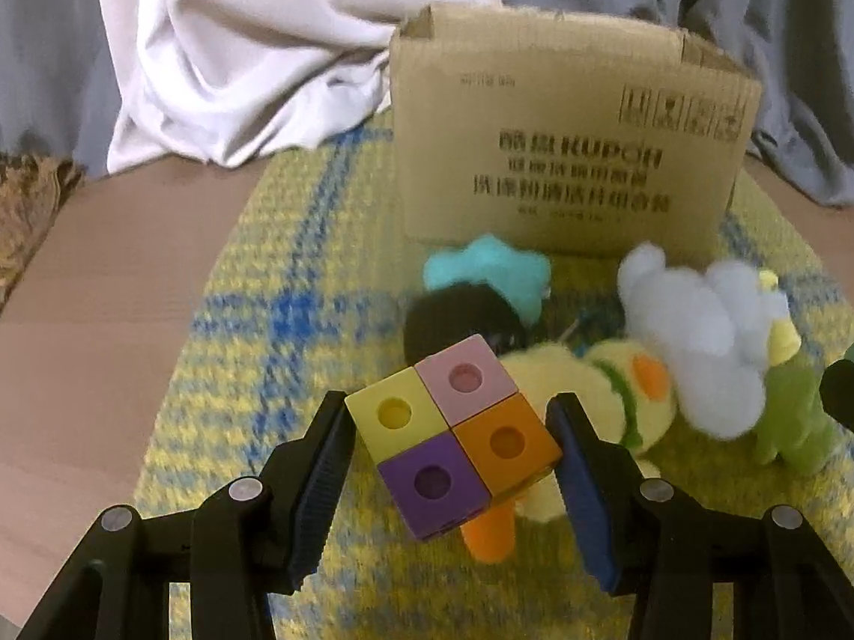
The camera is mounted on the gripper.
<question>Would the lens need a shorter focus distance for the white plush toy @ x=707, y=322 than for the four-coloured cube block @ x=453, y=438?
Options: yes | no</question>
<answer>no</answer>
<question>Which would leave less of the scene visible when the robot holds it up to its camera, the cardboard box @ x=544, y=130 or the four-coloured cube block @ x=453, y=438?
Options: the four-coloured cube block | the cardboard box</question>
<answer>the cardboard box</answer>
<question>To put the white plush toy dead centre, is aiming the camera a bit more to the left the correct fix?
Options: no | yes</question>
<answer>no</answer>
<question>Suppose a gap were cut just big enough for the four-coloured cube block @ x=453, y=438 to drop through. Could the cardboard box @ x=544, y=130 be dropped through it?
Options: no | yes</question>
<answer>no</answer>
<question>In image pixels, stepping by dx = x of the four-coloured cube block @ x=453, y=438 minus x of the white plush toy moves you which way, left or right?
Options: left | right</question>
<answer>left</answer>
